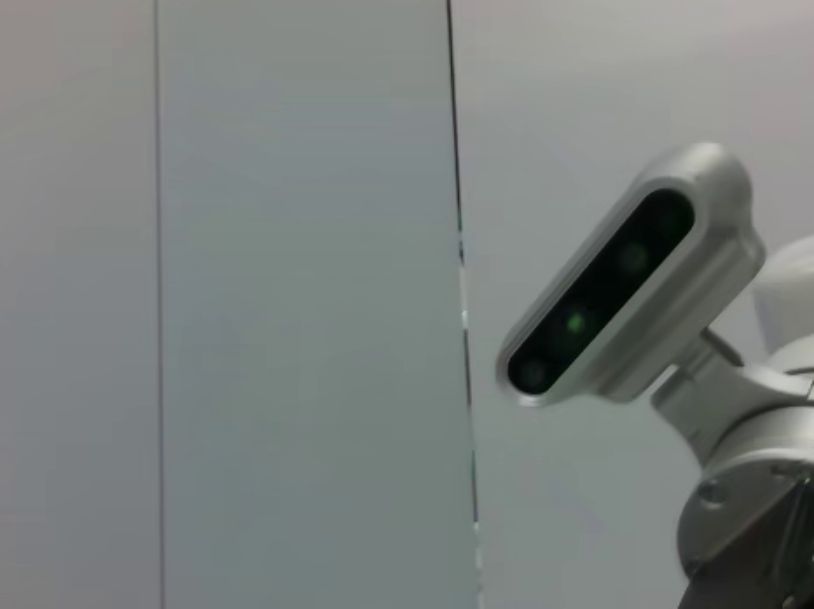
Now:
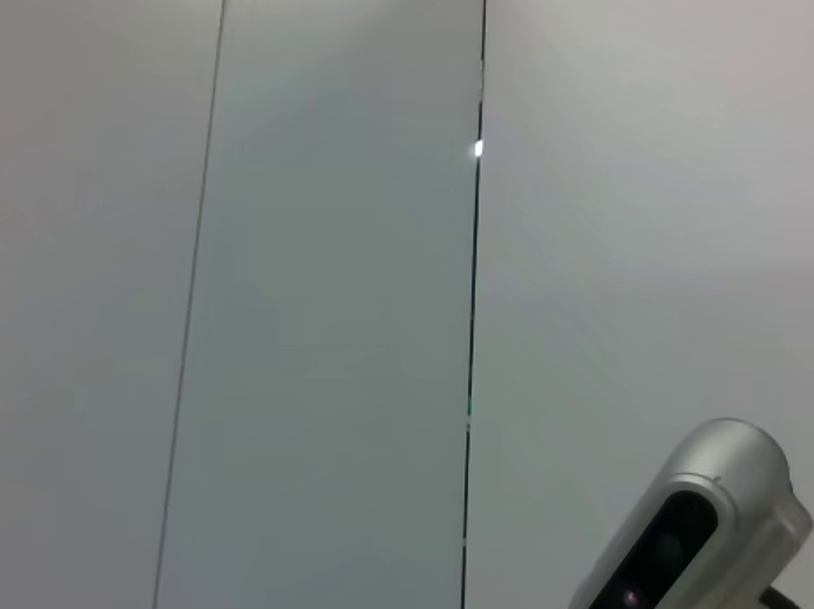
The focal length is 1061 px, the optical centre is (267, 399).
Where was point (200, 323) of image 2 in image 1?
[172, 163]
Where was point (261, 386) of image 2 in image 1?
[242, 219]
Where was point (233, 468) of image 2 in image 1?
[224, 301]
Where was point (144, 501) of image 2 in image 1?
[140, 340]
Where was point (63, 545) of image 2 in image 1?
[68, 387]
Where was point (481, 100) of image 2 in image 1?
out of view
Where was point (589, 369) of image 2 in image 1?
[572, 165]
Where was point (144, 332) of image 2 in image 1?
[117, 177]
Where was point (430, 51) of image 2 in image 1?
out of view
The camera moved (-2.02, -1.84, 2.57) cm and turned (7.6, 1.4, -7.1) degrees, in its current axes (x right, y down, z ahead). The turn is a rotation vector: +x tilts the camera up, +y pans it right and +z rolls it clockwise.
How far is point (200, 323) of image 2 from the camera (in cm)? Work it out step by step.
Same point in image 1: (172, 163)
Lens distortion: small
With the camera's turn undone = (172, 163) rotated by (-7.6, -1.4, 7.1) degrees = (169, 295)
Shift in x = 169 - 200 = -31 px
Pixels from centre = 169 - 267 = -98 px
Depth = (focal length * move right - pixels from centre * move ahead) / shift = (1061 * (-2.02) - (-98) * 2.57) / (-31) = (-2143.22 - (-251.86)) / (-31) = -1891.36 / (-31) = 61.0 cm
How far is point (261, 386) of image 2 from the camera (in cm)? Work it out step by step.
Same point in image 1: (242, 219)
Lens distortion: small
With the camera's turn undone = (242, 219) rotated by (-7.6, -1.4, 7.1) degrees = (230, 358)
Shift in x = 230 - 261 = -31 px
Pixels from centre = 230 - 267 = -37 px
Depth = (focal length * move right - pixels from centre * move ahead) / shift = (1061 * (-2.02) - (-37) * 2.57) / (-31) = (-2143.22 - (-95.09)) / (-31) = -2048.13 / (-31) = 66.1 cm
